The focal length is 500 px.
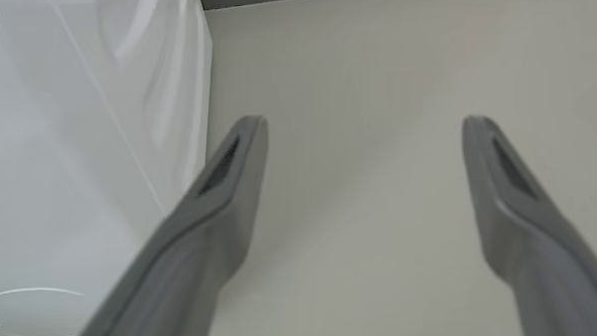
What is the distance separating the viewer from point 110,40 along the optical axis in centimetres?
39.3

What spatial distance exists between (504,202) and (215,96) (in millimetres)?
728

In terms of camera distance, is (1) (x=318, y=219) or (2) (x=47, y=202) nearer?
(2) (x=47, y=202)

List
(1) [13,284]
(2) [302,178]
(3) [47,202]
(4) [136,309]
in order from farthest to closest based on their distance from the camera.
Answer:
(2) [302,178] → (1) [13,284] → (3) [47,202] → (4) [136,309]

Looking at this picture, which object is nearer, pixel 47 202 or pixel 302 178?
pixel 47 202

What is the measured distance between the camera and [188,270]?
8.1cm

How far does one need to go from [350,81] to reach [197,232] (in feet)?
2.312

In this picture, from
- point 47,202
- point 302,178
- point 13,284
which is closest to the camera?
point 47,202

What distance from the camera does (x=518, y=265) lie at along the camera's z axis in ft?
0.276

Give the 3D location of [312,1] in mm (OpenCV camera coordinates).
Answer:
(24, -319, 920)

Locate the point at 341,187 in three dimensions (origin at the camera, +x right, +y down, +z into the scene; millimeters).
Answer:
(55, 24, 647)

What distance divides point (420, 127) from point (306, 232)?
22.5 cm

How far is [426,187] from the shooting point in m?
0.631

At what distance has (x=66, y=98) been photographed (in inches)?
12.27

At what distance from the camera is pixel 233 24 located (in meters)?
0.904

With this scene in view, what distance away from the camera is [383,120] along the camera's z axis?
710 millimetres

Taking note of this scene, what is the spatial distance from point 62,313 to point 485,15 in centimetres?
75.5

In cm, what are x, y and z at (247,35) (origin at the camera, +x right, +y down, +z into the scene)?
(-9.2, -23.7, 87.7)

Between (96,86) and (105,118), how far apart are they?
0.024 meters

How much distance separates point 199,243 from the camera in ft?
0.277

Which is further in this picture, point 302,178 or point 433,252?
point 302,178

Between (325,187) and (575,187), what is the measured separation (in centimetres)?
31.8

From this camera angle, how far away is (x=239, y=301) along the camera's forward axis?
57.2cm
